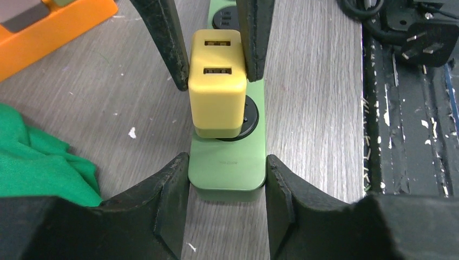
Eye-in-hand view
Question: Which appears later when sweeping across the photo from right to left, the yellow plug @ x=217, y=79 or the orange power strip @ x=26, y=45?
Answer: The orange power strip

Question: A vertical line starts at the photo's centre and slides sideways. To cross the orange power strip @ x=26, y=45 before reaching a side edge, which way should it slide, left or right?
Answer: Left

Question: A shout from the camera bounces off each object. Which of the orange power strip @ x=26, y=45 or the yellow plug @ x=217, y=79 sends its echo back slower?
Answer: The orange power strip

Question: Suppose a sound pulse were emitted from the camera. Which would it hit later, the yellow plug @ x=217, y=79 or the orange power strip @ x=26, y=45?
Answer: The orange power strip

